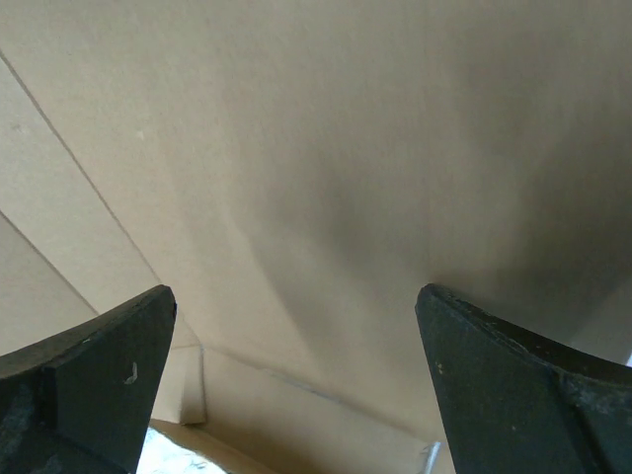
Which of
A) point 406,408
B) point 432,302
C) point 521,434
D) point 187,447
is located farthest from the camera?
point 187,447

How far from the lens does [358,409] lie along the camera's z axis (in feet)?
0.89

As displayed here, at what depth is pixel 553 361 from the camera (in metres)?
0.08

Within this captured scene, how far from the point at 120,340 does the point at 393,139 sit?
8.6cm

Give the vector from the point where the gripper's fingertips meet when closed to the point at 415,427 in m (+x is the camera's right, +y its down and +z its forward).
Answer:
(0.064, 0.088, 0.095)

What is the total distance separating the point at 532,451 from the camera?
7.8 cm

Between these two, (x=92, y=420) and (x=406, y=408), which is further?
(x=406, y=408)

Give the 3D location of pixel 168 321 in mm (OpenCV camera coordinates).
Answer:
(-50, 29, 142)

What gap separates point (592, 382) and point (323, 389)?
0.760 feet

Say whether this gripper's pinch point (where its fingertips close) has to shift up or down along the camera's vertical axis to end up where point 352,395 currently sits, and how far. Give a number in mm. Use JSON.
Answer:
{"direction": "down", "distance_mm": 77}

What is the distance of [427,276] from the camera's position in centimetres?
14.5

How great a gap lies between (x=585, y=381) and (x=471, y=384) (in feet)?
0.14

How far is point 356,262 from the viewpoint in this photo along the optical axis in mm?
161

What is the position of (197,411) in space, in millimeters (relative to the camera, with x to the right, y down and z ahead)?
(-92, 135, 324)

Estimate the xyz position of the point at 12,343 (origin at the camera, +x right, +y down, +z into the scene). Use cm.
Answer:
(-21.7, 7.6, 29.2)

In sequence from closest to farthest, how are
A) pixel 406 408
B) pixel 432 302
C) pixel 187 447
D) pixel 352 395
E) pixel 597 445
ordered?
pixel 597 445
pixel 432 302
pixel 406 408
pixel 352 395
pixel 187 447

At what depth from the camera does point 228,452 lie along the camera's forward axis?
303 mm

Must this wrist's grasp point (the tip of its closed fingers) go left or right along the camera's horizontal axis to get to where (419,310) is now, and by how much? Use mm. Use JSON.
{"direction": "right", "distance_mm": 44}

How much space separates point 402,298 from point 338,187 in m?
0.05

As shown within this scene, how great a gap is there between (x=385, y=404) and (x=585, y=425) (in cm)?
19.1

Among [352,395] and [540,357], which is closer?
[540,357]

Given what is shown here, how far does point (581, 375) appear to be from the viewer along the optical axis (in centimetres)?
7.1

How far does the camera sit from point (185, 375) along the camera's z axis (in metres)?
0.33

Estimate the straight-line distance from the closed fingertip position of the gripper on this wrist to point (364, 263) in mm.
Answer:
29

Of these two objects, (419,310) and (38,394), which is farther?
(419,310)

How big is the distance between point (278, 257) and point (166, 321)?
62mm

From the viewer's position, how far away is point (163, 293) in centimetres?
13.5
